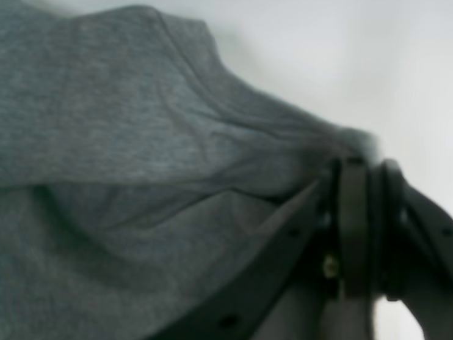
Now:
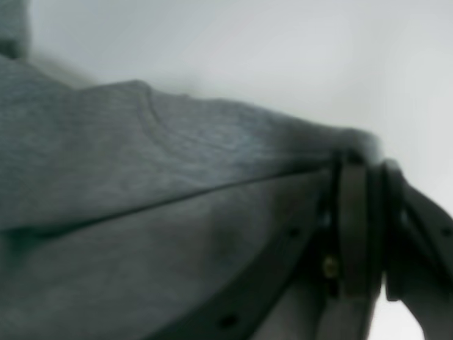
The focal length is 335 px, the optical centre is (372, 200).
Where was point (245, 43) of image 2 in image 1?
out of view
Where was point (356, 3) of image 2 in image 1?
out of view
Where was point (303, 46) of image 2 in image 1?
out of view
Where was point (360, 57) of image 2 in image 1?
out of view
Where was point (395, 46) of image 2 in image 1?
out of view
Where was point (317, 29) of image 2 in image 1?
out of view
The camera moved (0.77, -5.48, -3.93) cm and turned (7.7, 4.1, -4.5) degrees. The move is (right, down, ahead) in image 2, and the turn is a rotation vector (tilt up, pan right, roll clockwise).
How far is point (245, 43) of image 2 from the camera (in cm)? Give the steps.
Same point in image 1: out of view, so can't triangulate
Depth ≈ 31.9 cm
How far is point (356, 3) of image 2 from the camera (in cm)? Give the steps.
Same point in image 1: out of view, so can't triangulate
Depth ≈ 37.0 cm
